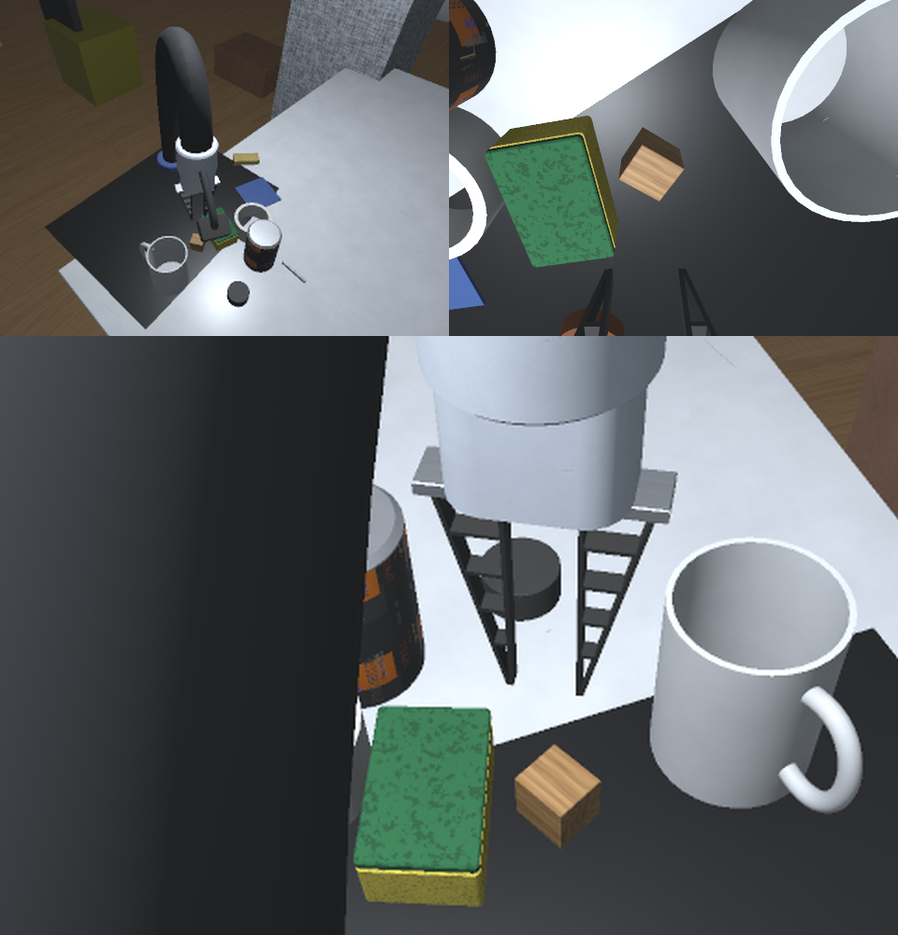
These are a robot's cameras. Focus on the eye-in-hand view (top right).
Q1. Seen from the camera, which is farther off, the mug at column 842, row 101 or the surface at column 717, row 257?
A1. The surface at column 717, row 257 is more distant.

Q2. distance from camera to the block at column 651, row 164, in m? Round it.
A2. The block at column 651, row 164 sits about 0.20 m away.

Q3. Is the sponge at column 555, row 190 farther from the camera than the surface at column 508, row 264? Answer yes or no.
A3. No

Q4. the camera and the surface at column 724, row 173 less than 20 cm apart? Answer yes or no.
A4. No

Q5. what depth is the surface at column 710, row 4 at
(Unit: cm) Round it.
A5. Approximately 19 cm.

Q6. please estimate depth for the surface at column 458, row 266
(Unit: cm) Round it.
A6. That's 26 cm.

